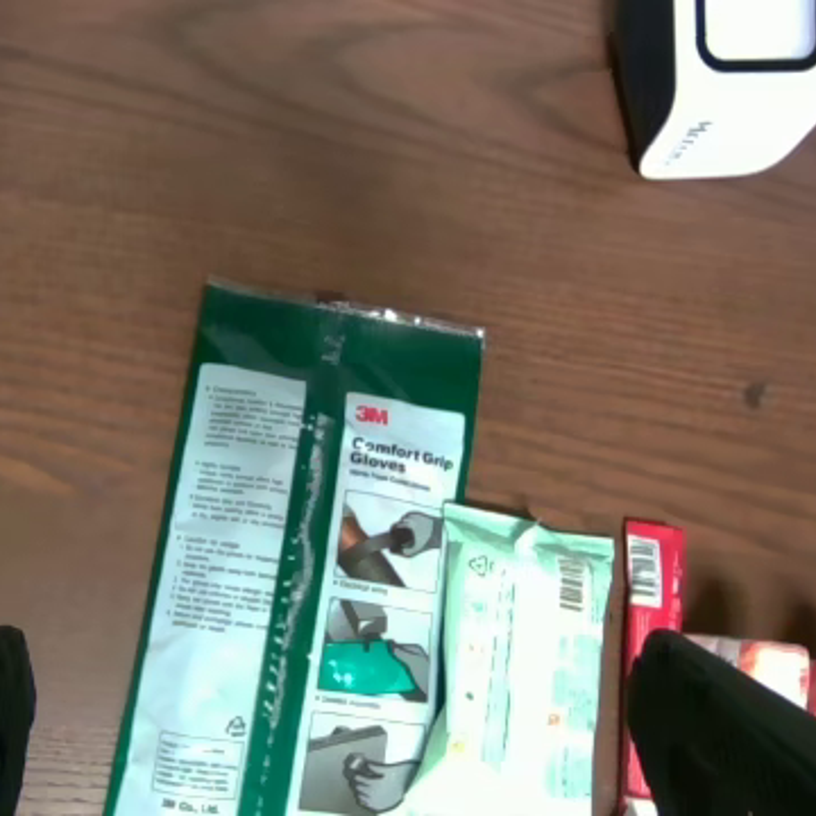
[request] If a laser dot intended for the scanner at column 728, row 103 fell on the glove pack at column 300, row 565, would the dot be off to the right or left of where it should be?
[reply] left
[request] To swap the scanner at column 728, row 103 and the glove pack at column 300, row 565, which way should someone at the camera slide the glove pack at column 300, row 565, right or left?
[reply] right
